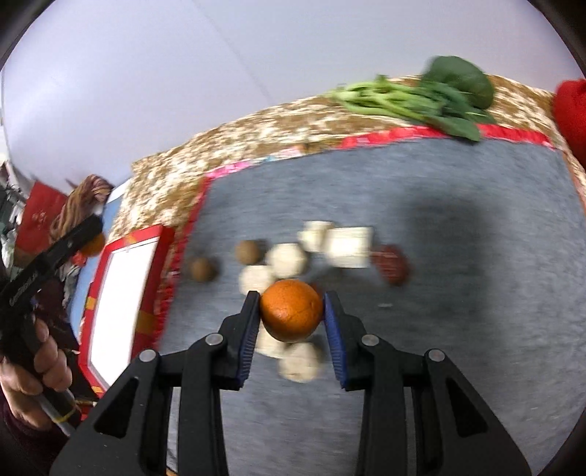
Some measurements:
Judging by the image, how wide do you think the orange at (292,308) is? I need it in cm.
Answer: 3.0 centimeters
